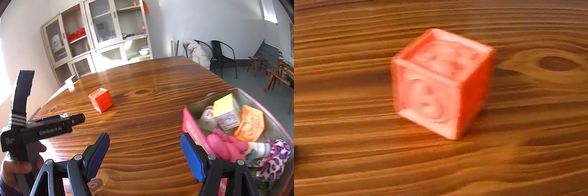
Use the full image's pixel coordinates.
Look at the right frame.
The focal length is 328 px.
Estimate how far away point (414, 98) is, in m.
0.231
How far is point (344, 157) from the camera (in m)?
0.220
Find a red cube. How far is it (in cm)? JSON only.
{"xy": [441, 83], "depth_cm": 20.7}
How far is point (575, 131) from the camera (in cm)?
25.7
